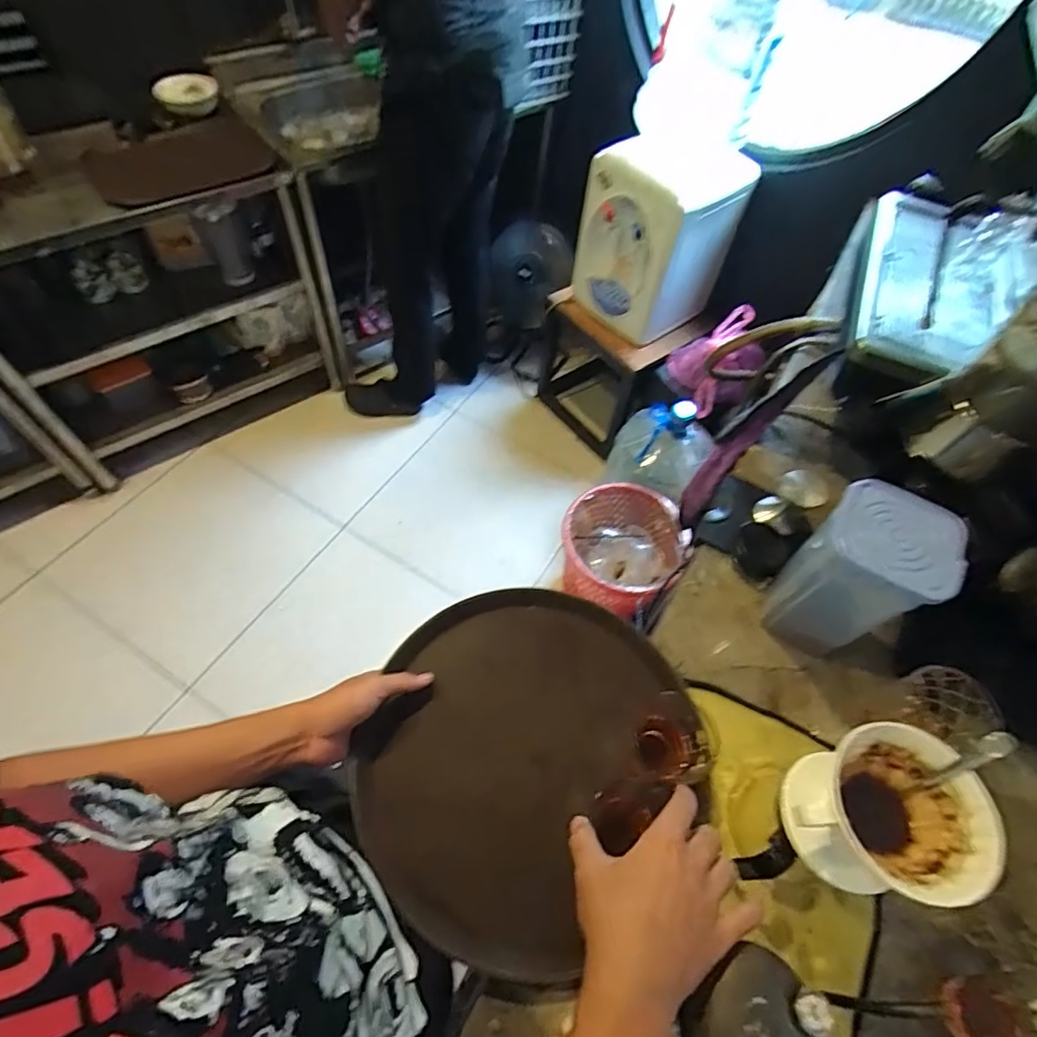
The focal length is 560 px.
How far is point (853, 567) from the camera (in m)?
0.54
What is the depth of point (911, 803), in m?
0.39
